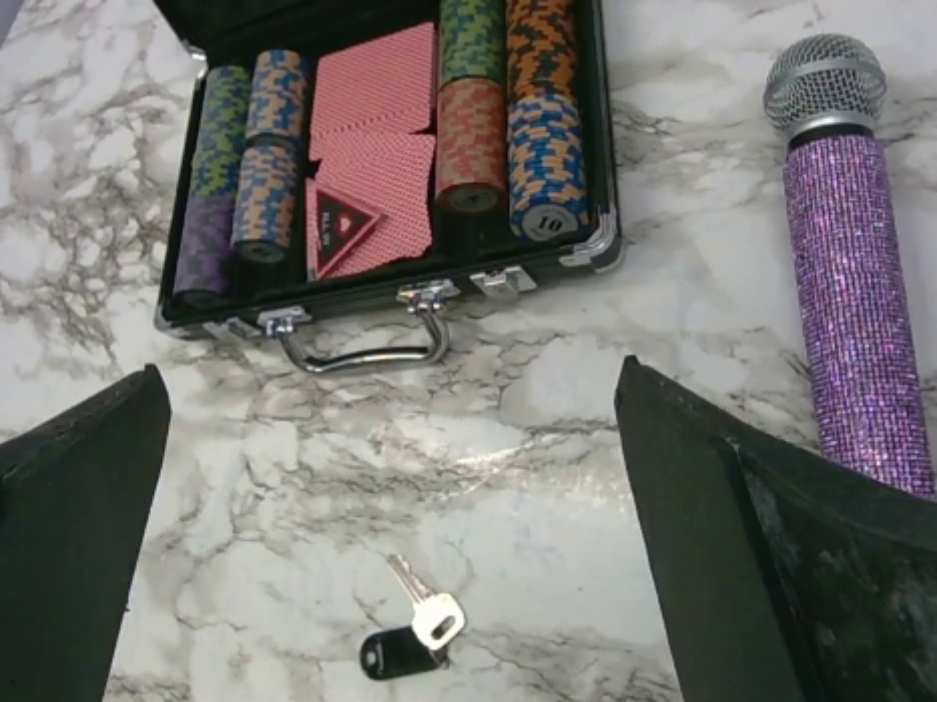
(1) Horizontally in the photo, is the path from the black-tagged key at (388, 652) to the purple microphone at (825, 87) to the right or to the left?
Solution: right
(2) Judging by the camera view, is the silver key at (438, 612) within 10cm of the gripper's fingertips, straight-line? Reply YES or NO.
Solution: NO
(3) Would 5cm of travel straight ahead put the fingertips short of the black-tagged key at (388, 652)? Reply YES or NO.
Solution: NO
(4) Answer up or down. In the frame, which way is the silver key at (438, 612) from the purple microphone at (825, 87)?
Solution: down
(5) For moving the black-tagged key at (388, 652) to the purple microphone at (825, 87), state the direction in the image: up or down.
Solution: up
